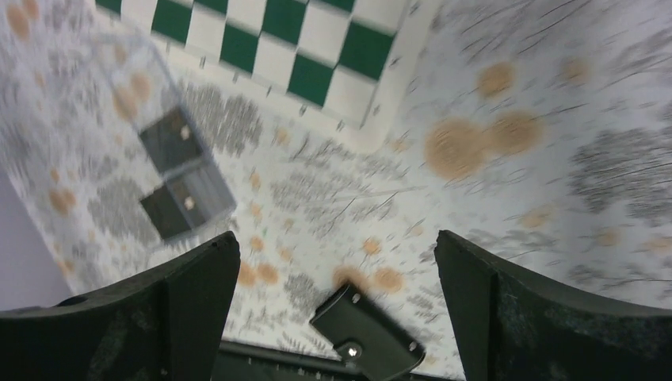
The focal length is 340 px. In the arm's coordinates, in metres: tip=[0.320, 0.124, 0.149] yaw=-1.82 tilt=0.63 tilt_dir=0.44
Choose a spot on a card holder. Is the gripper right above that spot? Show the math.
Card holder: pixel (376, 347)
Spot straight below the gripper: (416, 150)
Error right in the picture ≈ -0.020 m
Error up in the picture ≈ -0.204 m
Picture right, in the arm's axes = (cos(yaw), sin(yaw)) = (cos(-1.82), sin(-1.82)) = (-0.247, -0.969)
Picture up, in the arm's axes = (-sin(yaw), cos(yaw)) = (0.969, -0.247)
Move = error right × picture right + error up × picture up = -0.020 × (-0.247, -0.969) + (-0.204) × (0.969, -0.247) = (-0.193, 0.070) m
Goal = tip + move = (0.320, 0.124) + (-0.193, 0.070) = (0.127, 0.194) m
Distance to move = √((-0.193)² + 0.070²) = 0.205 m
Lined up (within 0.02 m)? 0.205 ≥ 0.02, so no
